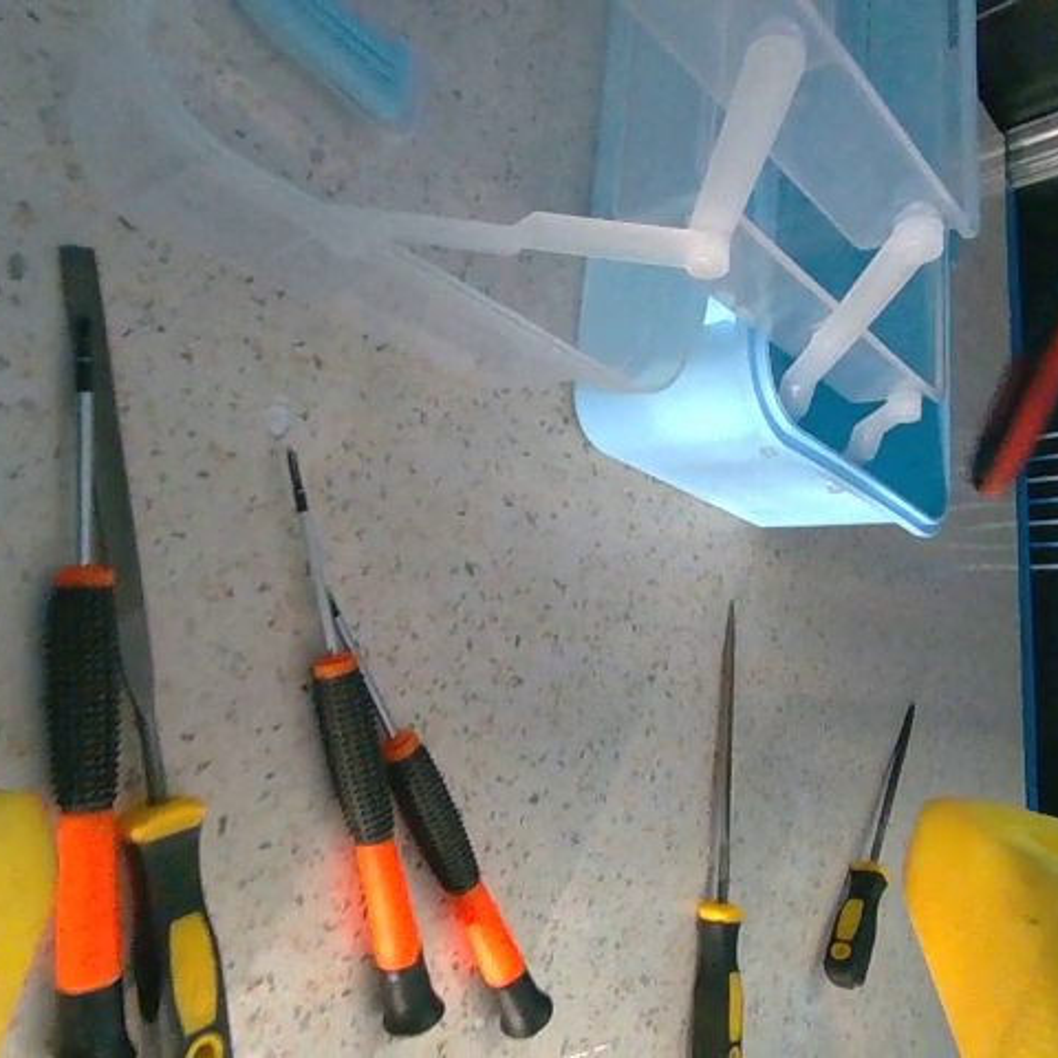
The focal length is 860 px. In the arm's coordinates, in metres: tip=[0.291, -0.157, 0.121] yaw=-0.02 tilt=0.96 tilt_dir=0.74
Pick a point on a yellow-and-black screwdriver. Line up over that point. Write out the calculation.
Yellow-and-black screwdriver: at (854, 926)
Where the gripper would land: (104, 755)
Offset right in the image ~ 0.336 m
Offset up in the image ~ -0.105 m
Image right, in the arm's axes = (cos(yaw), sin(yaw)) = (cos(-0.02), sin(-0.02)) = (1.000, -0.020)
Image up, in the arm's axes = (-sin(yaw), cos(yaw)) = (0.020, 1.000)
Move = offset right * image right + offset up * image up = 0.336 * (1.000, -0.020) + (-0.105) * (0.020, 1.000) = (0.334, -0.112) m
Goal = tip + move = (0.291, -0.157) + (0.334, -0.112) = (0.625, -0.269) m
Distance to move = sqrt(0.334**2 + (-0.112)**2) = 0.352 m
Lined up to begin with (within 0.02 m)? 0.352 >= 0.02, so no
